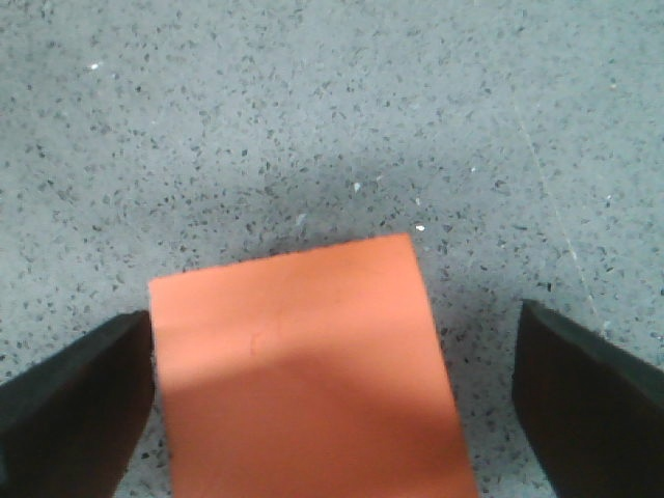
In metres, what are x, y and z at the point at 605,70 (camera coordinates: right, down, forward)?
(0.114, -0.065, 0.214)

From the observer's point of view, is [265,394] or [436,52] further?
[436,52]

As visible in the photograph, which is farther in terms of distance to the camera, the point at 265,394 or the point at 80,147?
the point at 80,147

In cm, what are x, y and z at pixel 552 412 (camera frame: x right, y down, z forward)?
(3.7, 3.2, 8.7)

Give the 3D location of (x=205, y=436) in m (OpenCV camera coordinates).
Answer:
(-0.025, 0.041, 0.099)

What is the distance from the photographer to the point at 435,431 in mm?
103

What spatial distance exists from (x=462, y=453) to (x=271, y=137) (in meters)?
0.13

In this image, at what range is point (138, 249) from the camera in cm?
17.0

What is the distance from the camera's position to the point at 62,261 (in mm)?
166

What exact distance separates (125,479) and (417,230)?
0.395ft

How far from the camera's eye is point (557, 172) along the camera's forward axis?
0.20 metres

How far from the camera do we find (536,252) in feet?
0.61

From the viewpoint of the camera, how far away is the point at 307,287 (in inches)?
4.35

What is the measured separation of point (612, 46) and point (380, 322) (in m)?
0.18

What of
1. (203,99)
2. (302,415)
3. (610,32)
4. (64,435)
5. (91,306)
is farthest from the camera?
(610,32)

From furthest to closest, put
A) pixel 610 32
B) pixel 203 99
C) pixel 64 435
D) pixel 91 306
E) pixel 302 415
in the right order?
1. pixel 610 32
2. pixel 203 99
3. pixel 91 306
4. pixel 302 415
5. pixel 64 435

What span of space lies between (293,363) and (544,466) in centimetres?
5.0

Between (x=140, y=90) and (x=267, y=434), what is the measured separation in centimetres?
13.9

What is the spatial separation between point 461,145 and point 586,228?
5.5 cm

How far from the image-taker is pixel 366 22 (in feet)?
0.69

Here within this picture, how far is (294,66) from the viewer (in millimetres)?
199

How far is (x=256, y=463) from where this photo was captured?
0.10 metres

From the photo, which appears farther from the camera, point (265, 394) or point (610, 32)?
point (610, 32)
